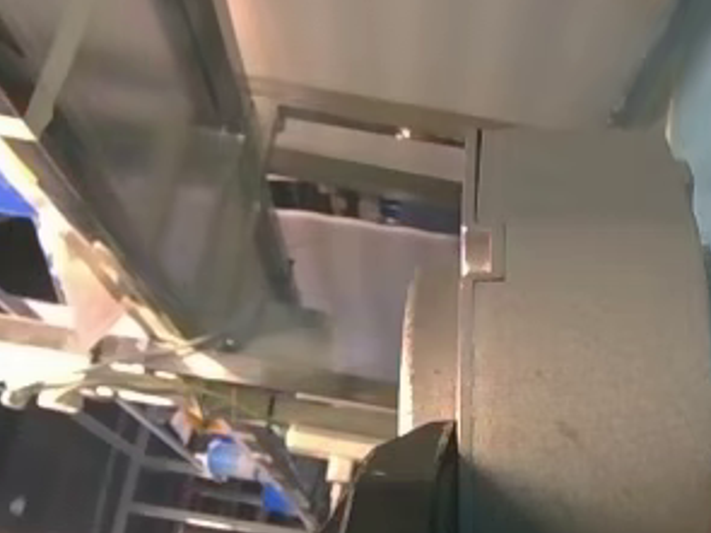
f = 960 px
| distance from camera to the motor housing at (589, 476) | 87 millimeters |
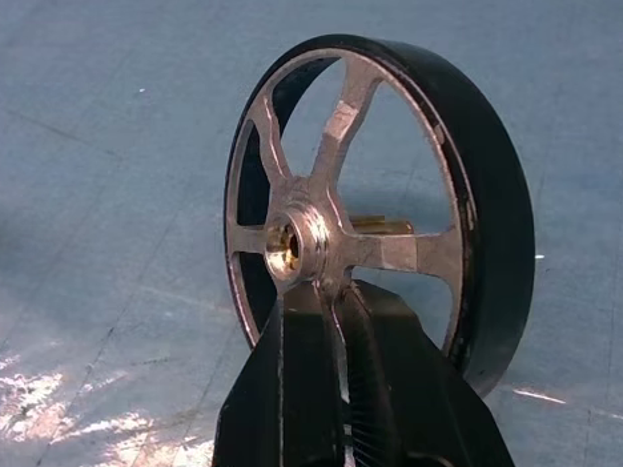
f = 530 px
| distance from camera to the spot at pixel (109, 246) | 183 millimeters |
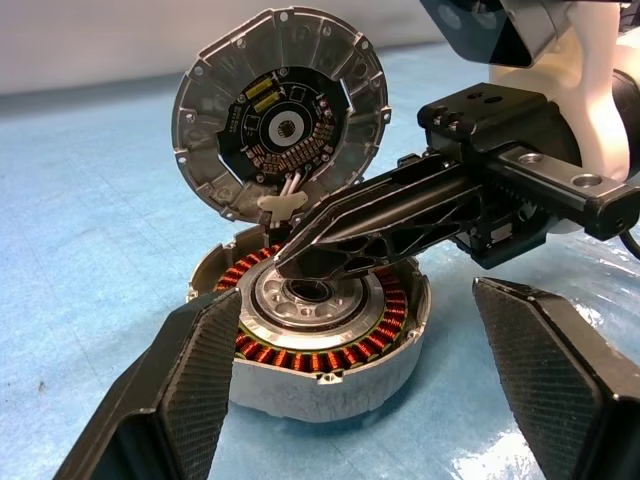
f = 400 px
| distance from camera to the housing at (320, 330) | 136 millimeters |
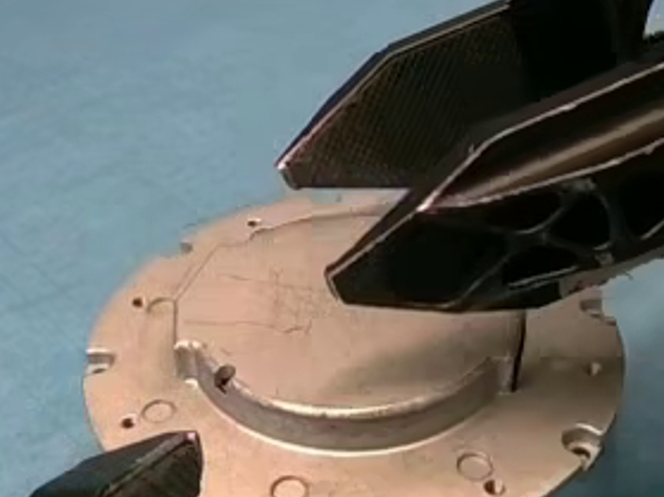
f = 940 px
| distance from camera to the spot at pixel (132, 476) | 87 millimeters |
